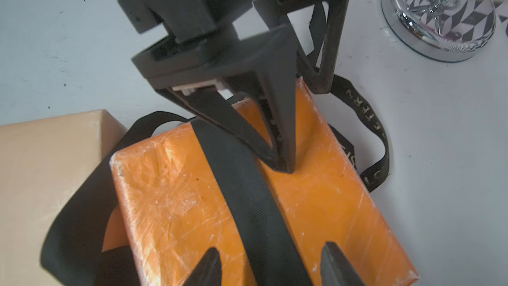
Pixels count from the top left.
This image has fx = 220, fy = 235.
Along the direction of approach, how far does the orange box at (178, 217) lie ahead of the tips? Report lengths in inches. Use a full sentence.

In the pointing direction, the distance still to close between the jaws and the orange box at (178, 217) is 1.0 inches.

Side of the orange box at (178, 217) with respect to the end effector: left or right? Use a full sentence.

In this image, the orange box at (178, 217) sits on the gripper's left.

